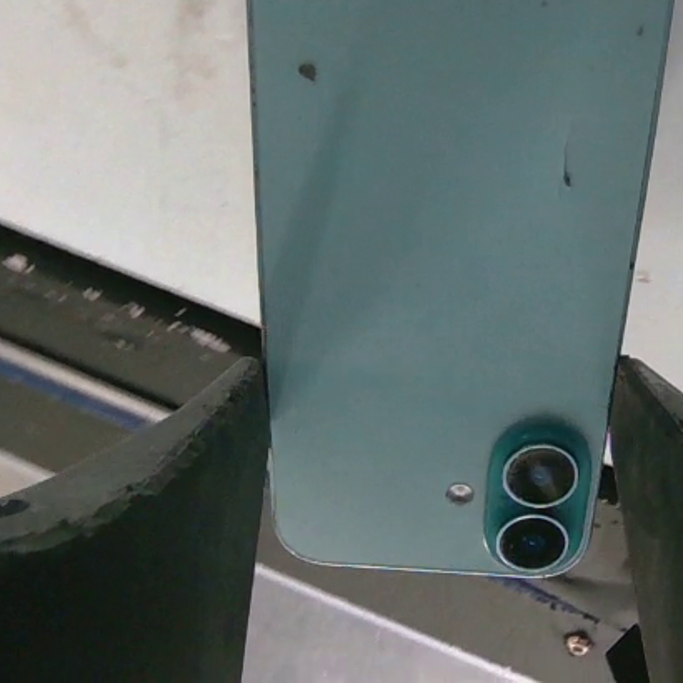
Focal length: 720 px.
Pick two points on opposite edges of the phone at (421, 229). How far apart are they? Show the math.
Real size ~ 6.8 cm
Edge pixels: (259, 229), (637, 229)
Size in the image = 637 - 259 = 378 px
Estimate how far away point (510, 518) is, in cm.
14.6
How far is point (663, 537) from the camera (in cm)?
10.3
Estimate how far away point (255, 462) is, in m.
0.122
